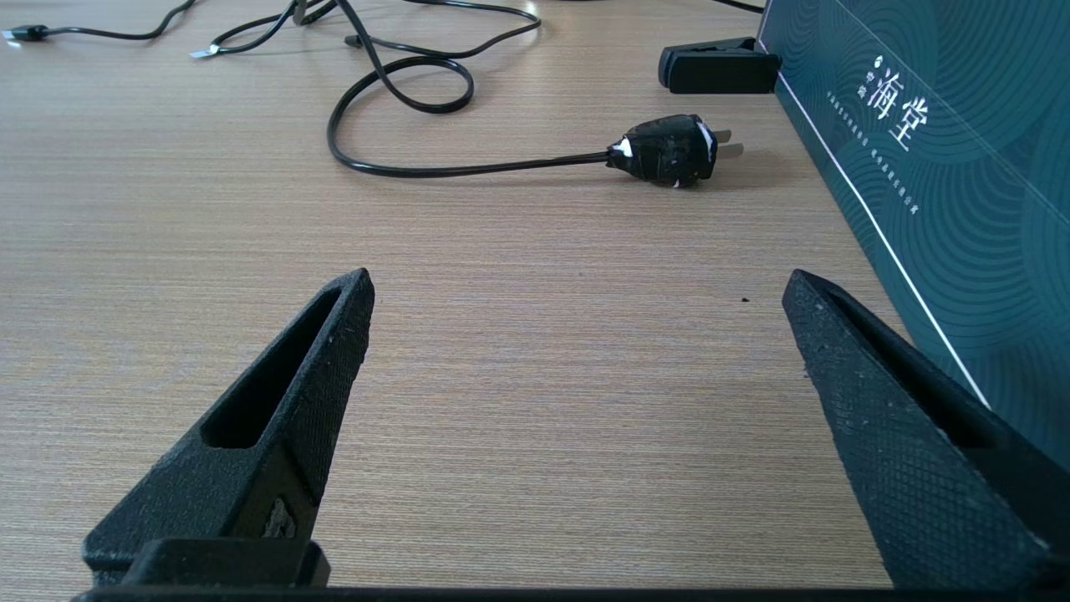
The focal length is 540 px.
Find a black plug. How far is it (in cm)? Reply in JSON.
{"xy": [666, 149], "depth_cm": 22.2}
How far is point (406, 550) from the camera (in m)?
0.135
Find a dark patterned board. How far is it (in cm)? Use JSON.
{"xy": [923, 86], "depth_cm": 17.1}
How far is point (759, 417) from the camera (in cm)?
15.6
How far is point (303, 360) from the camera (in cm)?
8.8
